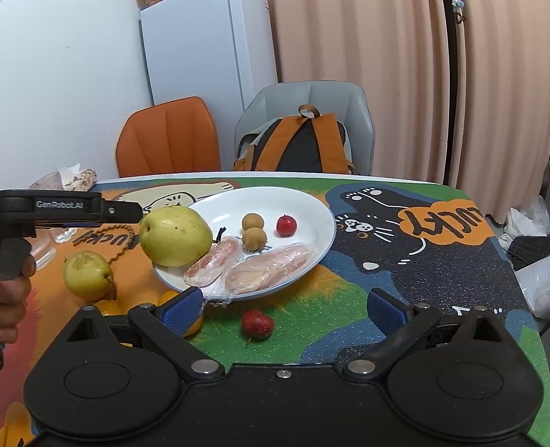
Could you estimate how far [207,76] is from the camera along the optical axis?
1.024 metres

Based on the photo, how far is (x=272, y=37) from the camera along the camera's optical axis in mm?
1248

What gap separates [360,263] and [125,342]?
0.821 feet

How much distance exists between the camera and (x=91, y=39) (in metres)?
0.721

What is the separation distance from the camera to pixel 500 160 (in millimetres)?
1166

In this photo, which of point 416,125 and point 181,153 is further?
point 416,125

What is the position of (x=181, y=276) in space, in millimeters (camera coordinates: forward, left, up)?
(260, 97, -54)

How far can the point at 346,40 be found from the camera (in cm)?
116.5

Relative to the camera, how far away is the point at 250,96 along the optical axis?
3.430ft

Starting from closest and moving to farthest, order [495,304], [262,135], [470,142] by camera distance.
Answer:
1. [495,304]
2. [262,135]
3. [470,142]

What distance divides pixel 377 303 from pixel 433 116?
1514 millimetres

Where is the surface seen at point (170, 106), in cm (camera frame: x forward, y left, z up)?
(107.3, 48.3, 53.3)

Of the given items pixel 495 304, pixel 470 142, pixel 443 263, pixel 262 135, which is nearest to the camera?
pixel 495 304

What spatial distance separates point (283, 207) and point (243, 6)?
3.394ft

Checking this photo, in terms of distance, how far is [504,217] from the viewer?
1.326 meters

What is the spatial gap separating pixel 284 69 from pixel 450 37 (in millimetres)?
988

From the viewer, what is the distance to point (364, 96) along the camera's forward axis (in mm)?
725

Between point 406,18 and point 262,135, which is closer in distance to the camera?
point 262,135

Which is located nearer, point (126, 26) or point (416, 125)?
point (126, 26)

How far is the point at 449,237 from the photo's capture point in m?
0.292

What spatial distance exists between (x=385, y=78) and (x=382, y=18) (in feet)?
1.164

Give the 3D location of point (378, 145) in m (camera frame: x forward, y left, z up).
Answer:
(1.420, -0.595, 0.455)

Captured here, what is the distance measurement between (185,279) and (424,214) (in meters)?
0.326
